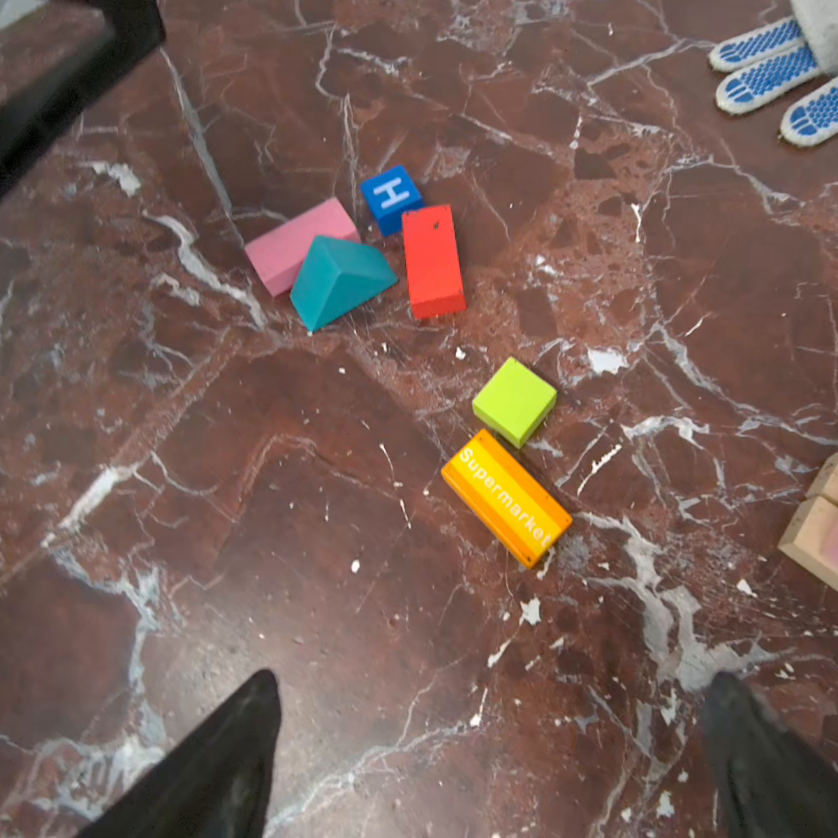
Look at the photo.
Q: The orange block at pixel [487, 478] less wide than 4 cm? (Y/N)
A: Y.
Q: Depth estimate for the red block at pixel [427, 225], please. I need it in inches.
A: 10.7 in.
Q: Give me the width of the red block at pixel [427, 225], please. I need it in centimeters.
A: 2.9 cm.
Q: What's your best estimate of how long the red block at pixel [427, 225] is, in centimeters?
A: 6.3 cm.
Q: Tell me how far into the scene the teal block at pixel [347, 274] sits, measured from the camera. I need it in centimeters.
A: 25.1 cm.
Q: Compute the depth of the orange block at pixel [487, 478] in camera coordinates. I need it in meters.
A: 0.220 m.
